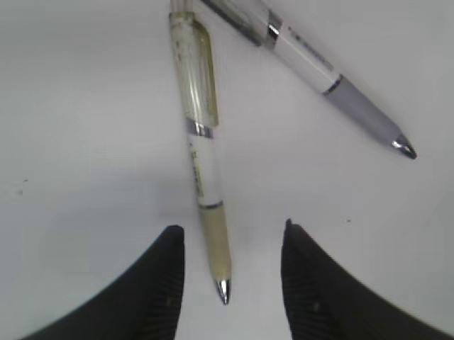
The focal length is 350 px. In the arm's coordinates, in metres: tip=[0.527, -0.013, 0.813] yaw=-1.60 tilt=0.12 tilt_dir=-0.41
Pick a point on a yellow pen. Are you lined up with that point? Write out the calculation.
Yellow pen: pixel (202, 159)
Going straight down, the gripper lands at: (227, 197)
Offset right in the picture ≈ -0.012 m
Offset up in the picture ≈ 0.022 m
Picture right, in the arm's axes = (cos(yaw), sin(yaw)) = (cos(-1.60), sin(-1.60)) = (-0.029, -1.000)
Picture up, in the arm's axes = (-sin(yaw), cos(yaw)) = (1.000, -0.029)
Move = offset right × picture right + offset up × picture up = -0.012 × (-0.029, -1.000) + 0.022 × (1.000, -0.029) = (0.022, 0.011) m
New position = tip + move = (0.527, -0.013) + (0.022, 0.011) = (0.549, -0.002) m
Length of the move = √(0.022² + 0.011²) = 0.025 m
Lined up (within 0.02 m)? 0.025 ≥ 0.02, so no
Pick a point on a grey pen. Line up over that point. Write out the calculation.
Grey pen: pixel (319, 71)
Going straight down, the gripper lands at: (227, 197)
Offset right in the picture ≈ 0.039 m
Offset up in the picture ≈ 0.060 m
Picture right, in the arm's axes = (cos(yaw), sin(yaw)) = (cos(-1.60), sin(-1.60)) = (-0.029, -1.000)
Picture up, in the arm's axes = (-sin(yaw), cos(yaw)) = (1.000, -0.029)
Move = offset right × picture right + offset up × picture up = 0.039 × (-0.029, -1.000) + 0.060 × (1.000, -0.029) = (0.059, -0.041) m
New position = tip + move = (0.527, -0.013) + (0.059, -0.041) = (0.586, -0.054) m
Length of the move = √(0.059² + (-0.041)²) = 0.072 m
Lined up before moving (within 0.02 m)? 0.072 ≥ 0.02, so no
